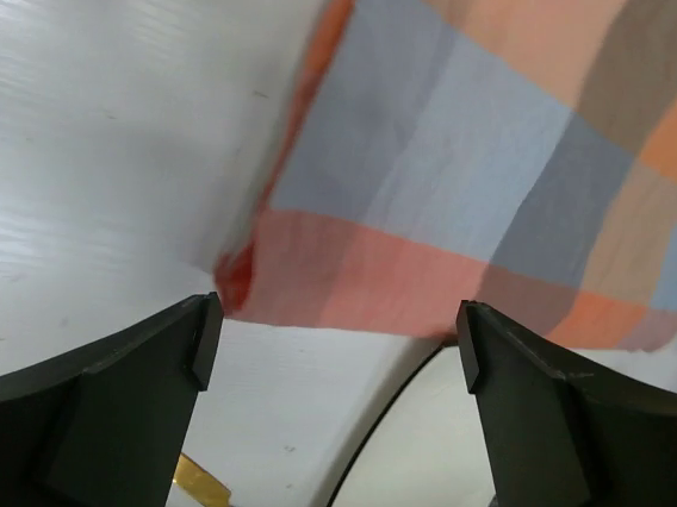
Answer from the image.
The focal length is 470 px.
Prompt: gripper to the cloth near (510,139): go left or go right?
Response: Right

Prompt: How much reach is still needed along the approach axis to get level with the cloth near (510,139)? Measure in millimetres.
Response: 138 millimetres

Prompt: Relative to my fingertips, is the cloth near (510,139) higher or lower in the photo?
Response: Higher

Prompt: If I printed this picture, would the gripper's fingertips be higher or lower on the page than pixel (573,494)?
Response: Higher

